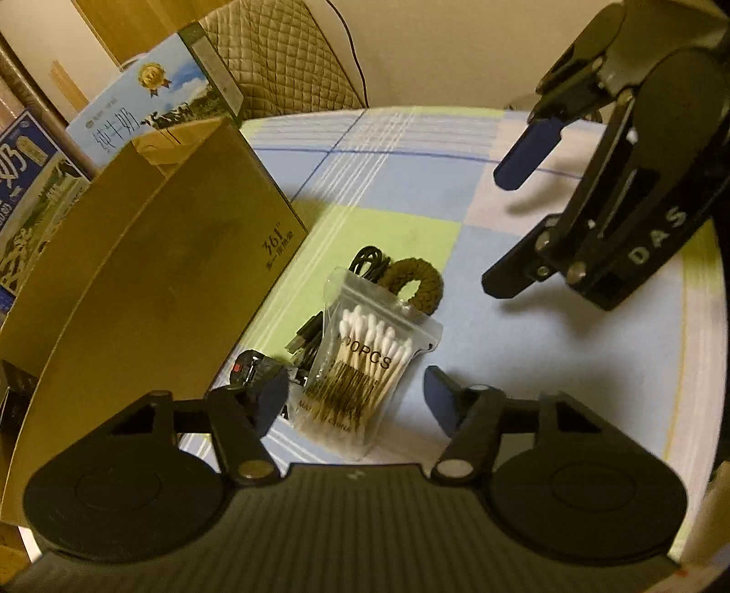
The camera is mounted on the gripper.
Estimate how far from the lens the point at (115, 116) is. Its depth is about 39.9 cm.
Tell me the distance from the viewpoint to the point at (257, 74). Around 63.0 cm.
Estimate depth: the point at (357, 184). Depth: 30.7 cm.
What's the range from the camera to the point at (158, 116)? Looks like 42.8 cm.
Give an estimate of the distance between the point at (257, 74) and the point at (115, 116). My estimate is 35.0 cm.
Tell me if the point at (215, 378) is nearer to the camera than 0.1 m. no
